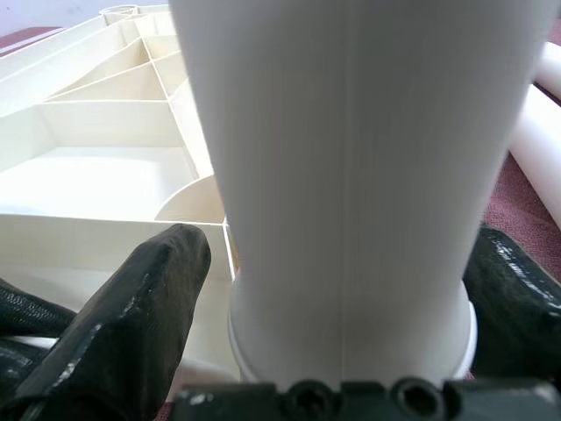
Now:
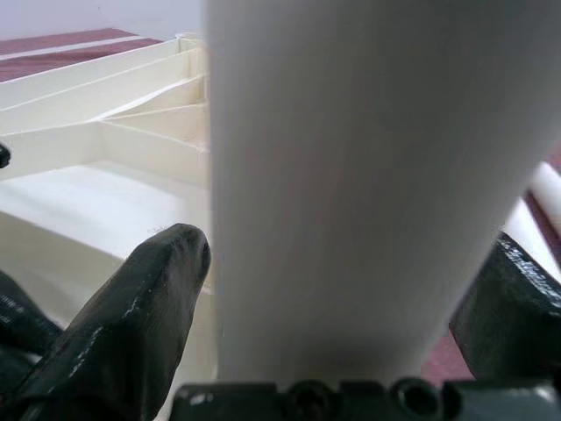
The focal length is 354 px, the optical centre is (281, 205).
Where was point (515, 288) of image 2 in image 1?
on the gripper
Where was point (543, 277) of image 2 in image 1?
on the gripper
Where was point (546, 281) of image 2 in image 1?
on the gripper
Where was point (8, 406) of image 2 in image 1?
on the gripper
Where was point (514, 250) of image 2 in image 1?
on the gripper
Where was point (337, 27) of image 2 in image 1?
out of view
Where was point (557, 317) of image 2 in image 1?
on the gripper
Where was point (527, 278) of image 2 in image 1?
on the gripper
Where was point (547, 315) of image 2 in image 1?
on the gripper
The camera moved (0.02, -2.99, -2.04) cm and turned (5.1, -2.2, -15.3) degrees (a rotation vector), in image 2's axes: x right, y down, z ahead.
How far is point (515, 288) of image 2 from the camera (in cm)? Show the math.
Same point in image 1: it moves with the camera, so can't triangulate
Depth: about 6.6 cm
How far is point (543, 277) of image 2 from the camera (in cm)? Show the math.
Same point in image 1: it moves with the camera, so can't triangulate
Depth: about 6.7 cm
